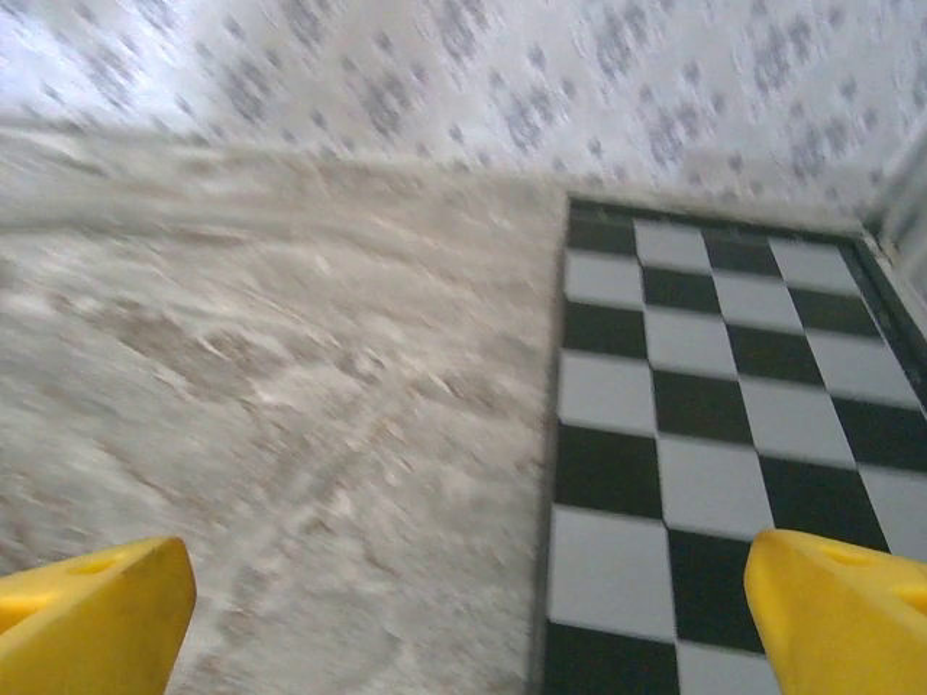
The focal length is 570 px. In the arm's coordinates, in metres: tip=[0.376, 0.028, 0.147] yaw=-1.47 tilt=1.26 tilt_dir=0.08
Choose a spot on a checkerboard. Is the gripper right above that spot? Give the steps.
Checkerboard: pixel (724, 435)
Spot straight below the gripper: below the image
Gap right in the image ~ 0.111 m
Gap up in the image ~ 0.099 m
Image right, in the arm's axes = (cos(yaw), sin(yaw)) = (cos(-1.47), sin(-1.47)) = (0.101, -0.995)
Image up, in the arm's axes = (-sin(yaw), cos(yaw)) = (0.995, 0.101)
Move = gap right * image right + gap up * image up = 0.111 * (0.101, -0.995) + 0.099 * (0.995, 0.101) = (0.110, -0.100) m
New position = tip + move = (0.376, 0.028) + (0.110, -0.100) = (0.486, -0.072) m
Length of the move = sqrt(0.110**2 + (-0.100)**2) = 0.149 m
Lined up (within 0.02 m)? 0.149 >= 0.02, so no
